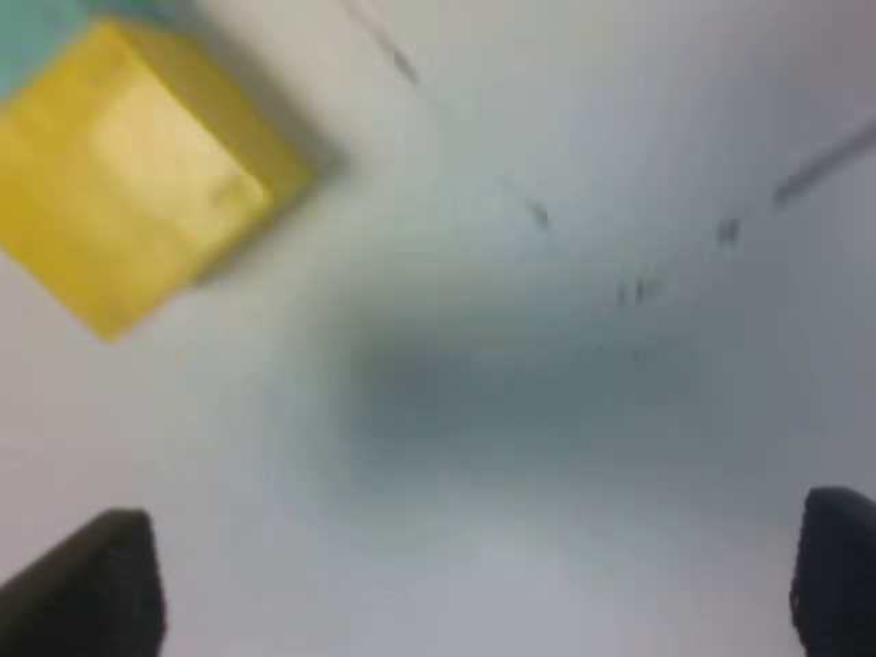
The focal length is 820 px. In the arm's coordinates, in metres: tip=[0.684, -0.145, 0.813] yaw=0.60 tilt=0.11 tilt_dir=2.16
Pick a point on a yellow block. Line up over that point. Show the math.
Yellow block: at (141, 163)
Spot straight below the gripper: (456, 410)
Offset right in the image: about -0.052 m
Offset up in the image: about 0.053 m
Image right, in the arm's axes = (cos(yaw), sin(yaw)) = (cos(0.60), sin(0.60)) = (0.825, 0.565)
Image up, in the arm's axes = (-sin(yaw), cos(yaw)) = (-0.565, 0.825)
Move = offset right * image right + offset up * image up = -0.052 * (0.825, 0.565) + 0.053 * (-0.565, 0.825) = (-0.073, 0.014) m
Target = tip + move = (0.684, -0.145) + (-0.073, 0.014) = (0.611, -0.131) m
Distance to move = sqrt((-0.073)^2 + 0.014^2) = 0.074 m
Lined up before moving (within 0.02 m)? 0.074 >= 0.02, so no
